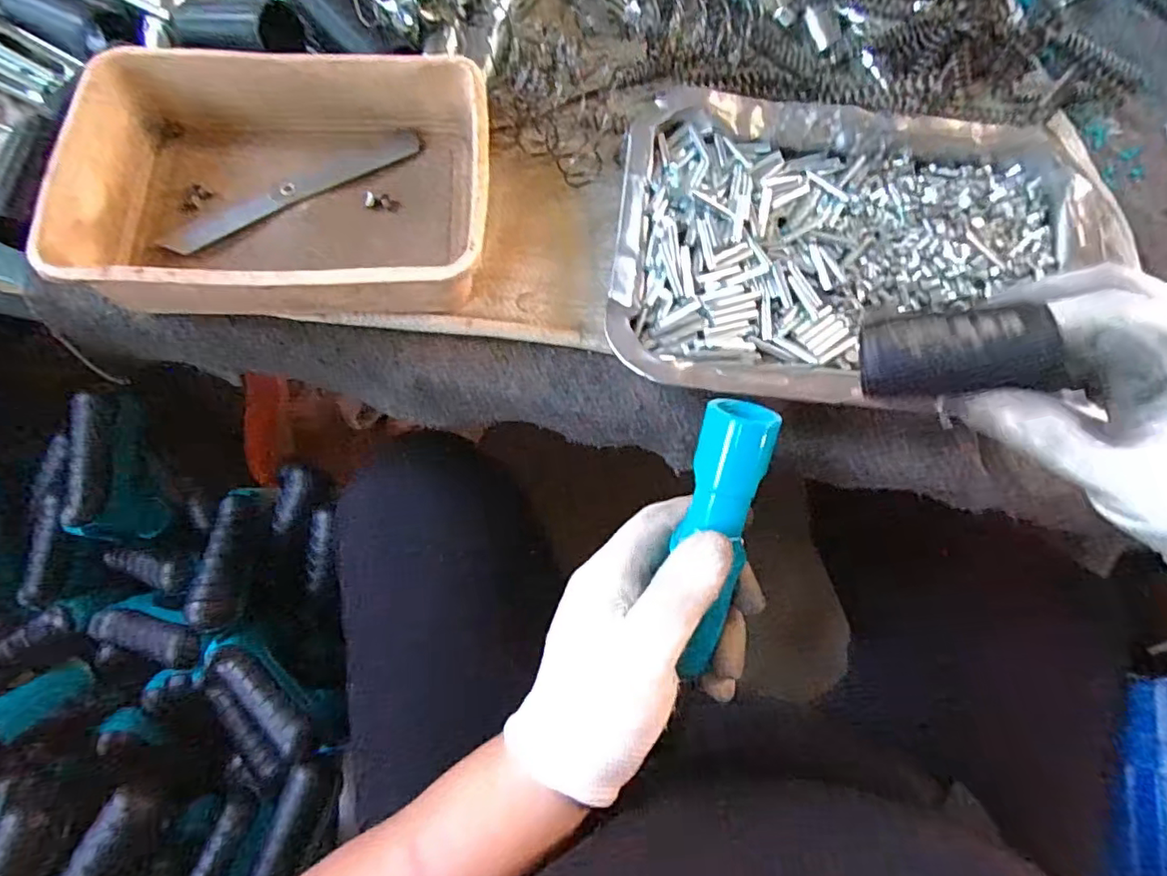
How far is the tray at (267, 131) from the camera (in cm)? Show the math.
Endpoints: (43, 177), (488, 189)
True span ≈ 23.2 cm
Apparent span = √((488 − 43)² + (189 − 177)²) = 445 px
Focal length ≈ 590 px
Distance from the camera = focal length × true span ÷ apparent span = 590 × 23.2 ÷ 445 = 30.8 cm
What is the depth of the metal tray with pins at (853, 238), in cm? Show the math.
Endpoints: (618, 220), (1141, 263)
True span ≈ 27.8 cm
Apparent span = √((1141 − 618)² + (263 − 220)²) = 525 px
Distance from the camera = focal length × true span ÷ apparent span = 590 × 27.8 ÷ 525 = 31.2 cm
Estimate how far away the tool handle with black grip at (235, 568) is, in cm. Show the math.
Endpoints: (256, 489), (205, 631)
True span ≈ 11.8 cm
Apparent span = √((256 − 205)² + (631 − 489)²) = 151 px
Distance from the camera = focal length × true span ÷ apparent span = 590 × 11.8 ÷ 151 = 46.1 cm
